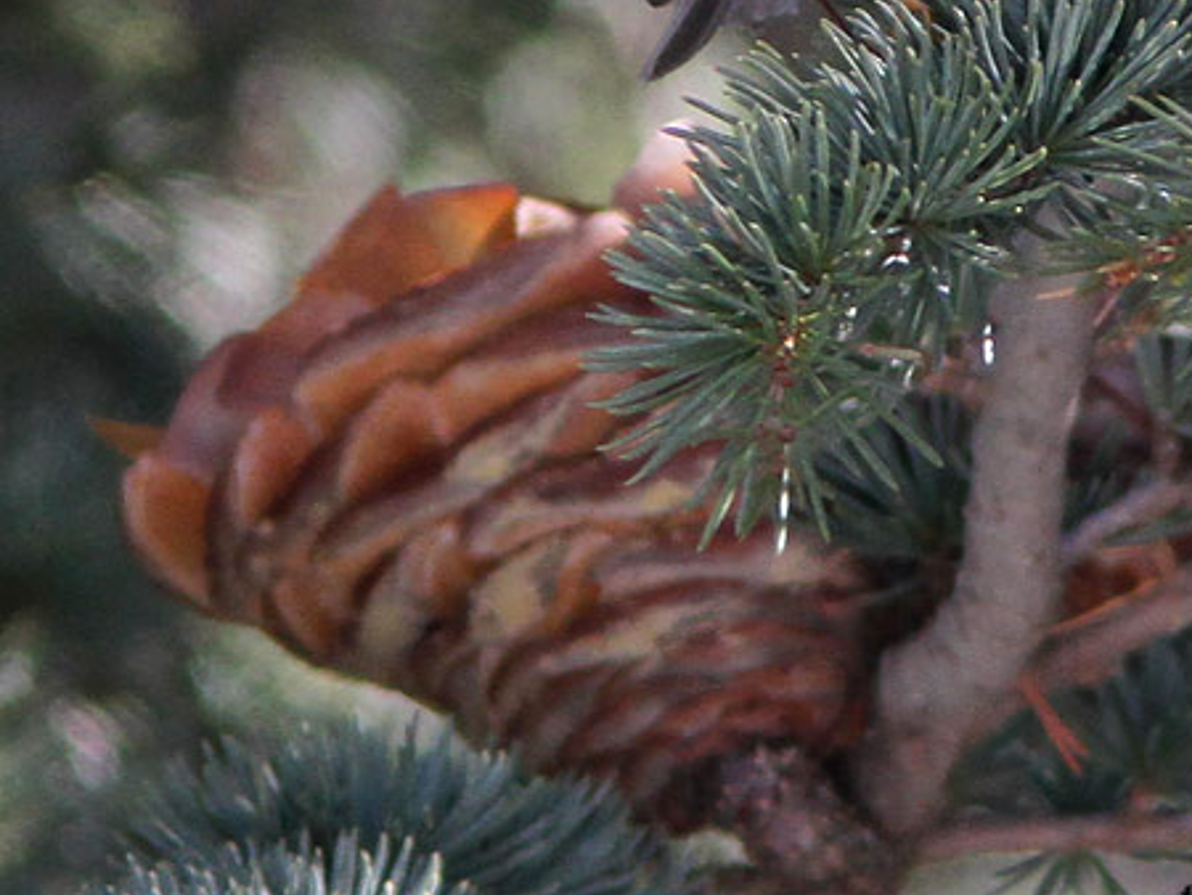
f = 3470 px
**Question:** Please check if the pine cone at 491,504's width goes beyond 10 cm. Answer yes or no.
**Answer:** no

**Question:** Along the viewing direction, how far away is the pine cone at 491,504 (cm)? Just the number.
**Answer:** 34.2

